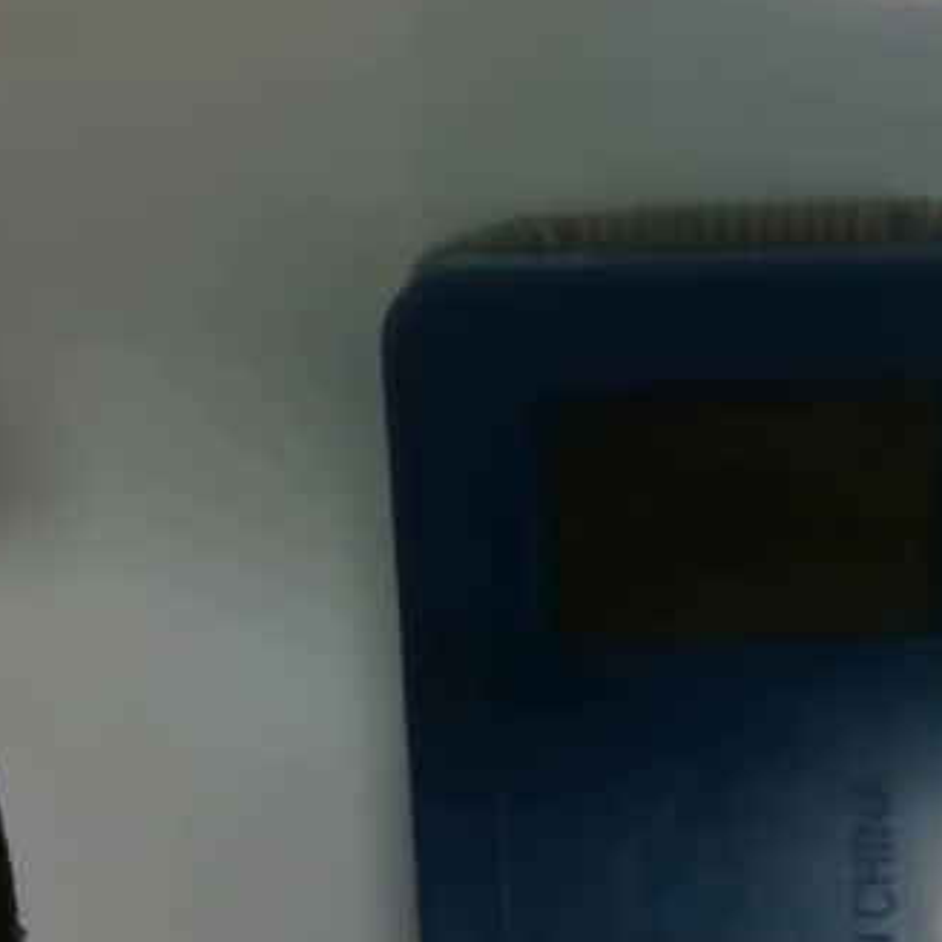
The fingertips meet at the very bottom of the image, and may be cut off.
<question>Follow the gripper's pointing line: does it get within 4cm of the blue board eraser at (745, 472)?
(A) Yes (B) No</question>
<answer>A</answer>
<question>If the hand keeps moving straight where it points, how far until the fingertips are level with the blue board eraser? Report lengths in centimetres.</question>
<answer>2.3cm.</answer>
